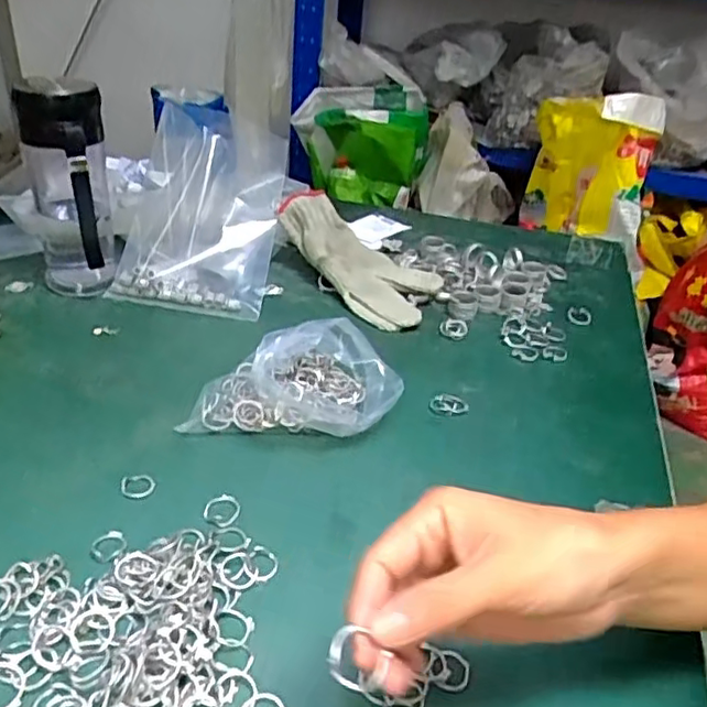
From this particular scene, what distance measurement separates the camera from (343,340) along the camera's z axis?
0.489 meters

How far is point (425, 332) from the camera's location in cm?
61.2

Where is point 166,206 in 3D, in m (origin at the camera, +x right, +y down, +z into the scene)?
(-0.182, -0.144, 0.656)

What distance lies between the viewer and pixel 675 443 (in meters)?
1.702

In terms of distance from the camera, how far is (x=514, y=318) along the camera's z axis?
64.1 centimetres

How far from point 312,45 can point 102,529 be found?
1590mm

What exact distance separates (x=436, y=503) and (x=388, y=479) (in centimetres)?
17.5

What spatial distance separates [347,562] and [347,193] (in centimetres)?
144.7

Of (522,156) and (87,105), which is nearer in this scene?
(87,105)

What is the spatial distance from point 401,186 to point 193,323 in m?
1.112

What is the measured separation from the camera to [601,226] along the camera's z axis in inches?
64.31

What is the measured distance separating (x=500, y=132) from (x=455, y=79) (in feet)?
0.699

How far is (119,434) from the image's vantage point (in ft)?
1.568

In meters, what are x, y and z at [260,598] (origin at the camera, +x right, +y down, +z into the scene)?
(-0.051, 0.135, 0.369)

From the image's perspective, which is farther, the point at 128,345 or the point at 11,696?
the point at 128,345

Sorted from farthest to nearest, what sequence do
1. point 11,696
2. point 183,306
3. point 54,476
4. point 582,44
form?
point 582,44 → point 183,306 → point 54,476 → point 11,696

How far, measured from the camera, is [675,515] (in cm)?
30.7

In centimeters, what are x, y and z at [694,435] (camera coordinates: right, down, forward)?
(86.9, 20.9, 171.2)

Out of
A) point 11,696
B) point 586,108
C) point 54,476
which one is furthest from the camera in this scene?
point 586,108

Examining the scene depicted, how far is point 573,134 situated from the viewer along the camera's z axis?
145.9cm

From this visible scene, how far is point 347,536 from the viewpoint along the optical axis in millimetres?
410

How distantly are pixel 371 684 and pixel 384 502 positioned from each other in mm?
198

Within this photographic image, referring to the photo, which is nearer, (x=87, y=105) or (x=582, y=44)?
(x=87, y=105)
